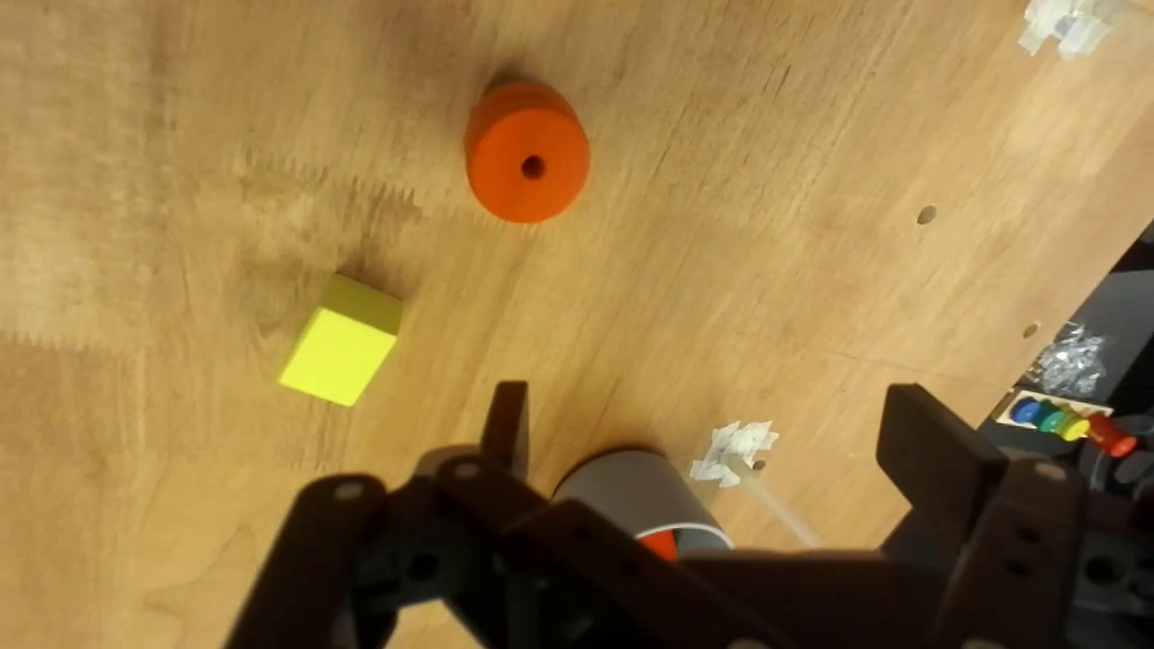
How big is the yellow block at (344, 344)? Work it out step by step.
Physical size ≈ 4.2 cm
Opposite edges: (317, 396), (374, 290)
Size in the image = √((374 − 317)² + (396 − 290)²) = 120 px
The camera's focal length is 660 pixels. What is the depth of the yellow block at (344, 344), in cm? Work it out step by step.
Depth = focal length × physical size / size in the image = 660 × 4.2 / 120 = 23.1 cm
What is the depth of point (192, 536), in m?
0.286
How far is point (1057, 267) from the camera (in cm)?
35.7
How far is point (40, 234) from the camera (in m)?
0.204
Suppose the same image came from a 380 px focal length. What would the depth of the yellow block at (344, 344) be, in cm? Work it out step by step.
Depth = focal length × physical size / size in the image = 380 × 4.2 / 120 = 13.3 cm
